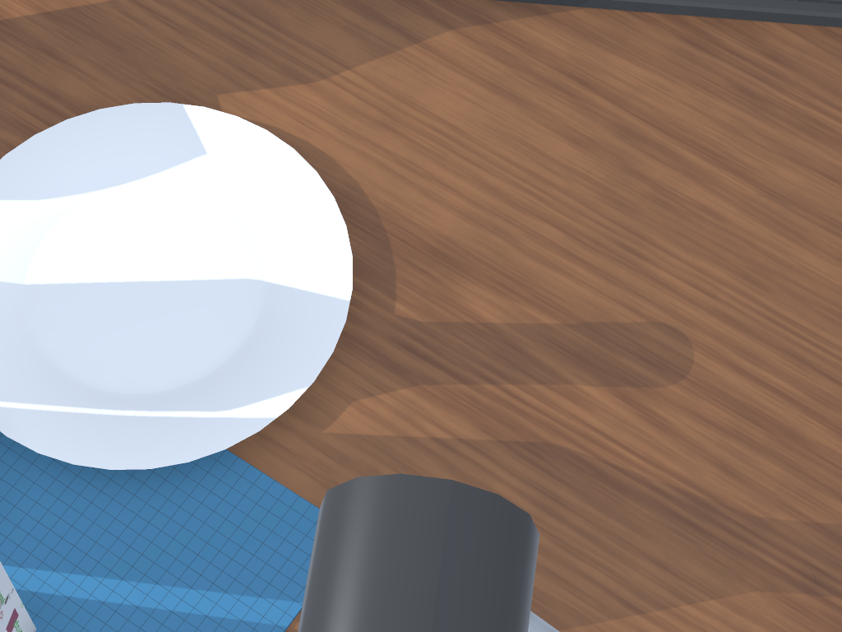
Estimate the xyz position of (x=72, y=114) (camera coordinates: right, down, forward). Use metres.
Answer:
(-0.226, -0.131, 1.305)

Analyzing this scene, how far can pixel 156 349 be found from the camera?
121.4 cm

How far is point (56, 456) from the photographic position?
1.169m

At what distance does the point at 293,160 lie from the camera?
49.81 inches

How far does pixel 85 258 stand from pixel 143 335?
0.220ft

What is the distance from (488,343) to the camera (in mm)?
1220

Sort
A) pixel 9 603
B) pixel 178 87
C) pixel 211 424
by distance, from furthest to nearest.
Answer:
pixel 178 87, pixel 211 424, pixel 9 603

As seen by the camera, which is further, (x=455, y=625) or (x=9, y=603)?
(x=9, y=603)

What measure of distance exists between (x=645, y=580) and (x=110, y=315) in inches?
14.20

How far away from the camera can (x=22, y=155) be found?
1.270 metres

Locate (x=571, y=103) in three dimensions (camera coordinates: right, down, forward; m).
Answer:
(0.097, -0.138, 1.303)

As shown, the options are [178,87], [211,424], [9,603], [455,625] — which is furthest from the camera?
[178,87]

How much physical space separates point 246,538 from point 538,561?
0.169 meters

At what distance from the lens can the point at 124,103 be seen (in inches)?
51.52

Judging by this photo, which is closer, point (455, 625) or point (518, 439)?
point (455, 625)

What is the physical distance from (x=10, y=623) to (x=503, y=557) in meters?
0.424

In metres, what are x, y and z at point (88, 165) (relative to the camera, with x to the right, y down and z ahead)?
(-0.210, -0.095, 1.271)

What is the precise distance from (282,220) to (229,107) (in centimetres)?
10.3

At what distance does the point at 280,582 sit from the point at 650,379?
25.3 cm

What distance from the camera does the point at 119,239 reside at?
1252 millimetres

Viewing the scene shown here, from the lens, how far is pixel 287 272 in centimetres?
123.3

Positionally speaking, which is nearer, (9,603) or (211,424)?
(9,603)

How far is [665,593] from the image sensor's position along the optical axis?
114.1 centimetres
